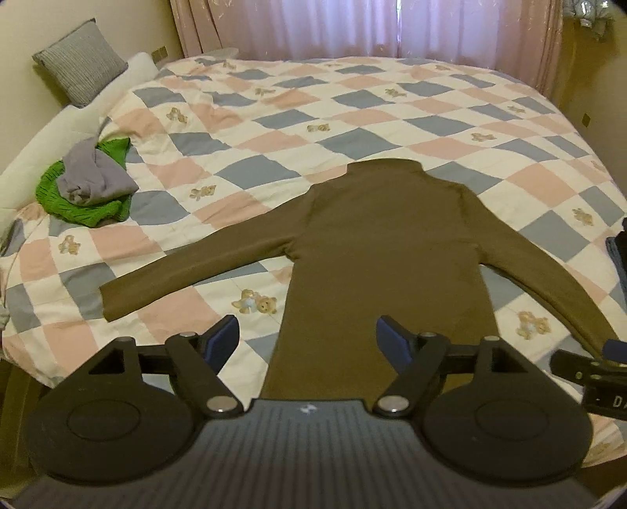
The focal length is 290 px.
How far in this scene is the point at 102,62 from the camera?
88.2 cm

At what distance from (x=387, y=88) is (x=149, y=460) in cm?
109.0

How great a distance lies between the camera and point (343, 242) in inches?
20.11

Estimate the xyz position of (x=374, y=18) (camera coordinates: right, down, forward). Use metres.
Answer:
(0.390, -1.350, 1.318)

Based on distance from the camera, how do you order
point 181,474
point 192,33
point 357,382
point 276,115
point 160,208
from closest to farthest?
point 181,474 → point 357,382 → point 160,208 → point 276,115 → point 192,33

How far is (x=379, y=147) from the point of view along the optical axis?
69.5 cm

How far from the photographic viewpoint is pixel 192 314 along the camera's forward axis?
0.46 meters

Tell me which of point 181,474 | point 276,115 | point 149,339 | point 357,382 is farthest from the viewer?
point 276,115

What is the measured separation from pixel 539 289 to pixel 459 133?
0.51 meters

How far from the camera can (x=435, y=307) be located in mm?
407

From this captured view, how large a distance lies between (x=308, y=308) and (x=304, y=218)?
7.69 inches

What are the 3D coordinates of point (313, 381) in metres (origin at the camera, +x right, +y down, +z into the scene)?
(0.006, 0.187, 0.362)

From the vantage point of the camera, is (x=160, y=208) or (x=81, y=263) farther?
(x=160, y=208)

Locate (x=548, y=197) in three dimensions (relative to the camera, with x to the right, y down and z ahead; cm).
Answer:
(56.9, -10.8, 50.5)

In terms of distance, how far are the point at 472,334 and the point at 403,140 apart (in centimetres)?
52.9

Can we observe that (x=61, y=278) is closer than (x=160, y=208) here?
Yes

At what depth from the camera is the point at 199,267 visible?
0.50 meters

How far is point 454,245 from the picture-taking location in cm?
47.3

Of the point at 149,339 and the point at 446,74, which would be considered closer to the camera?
the point at 149,339

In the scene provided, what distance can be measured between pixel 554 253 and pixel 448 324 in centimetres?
31.4

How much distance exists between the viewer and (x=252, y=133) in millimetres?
786

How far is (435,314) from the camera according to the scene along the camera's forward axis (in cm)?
40.0

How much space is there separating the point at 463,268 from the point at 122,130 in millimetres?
971
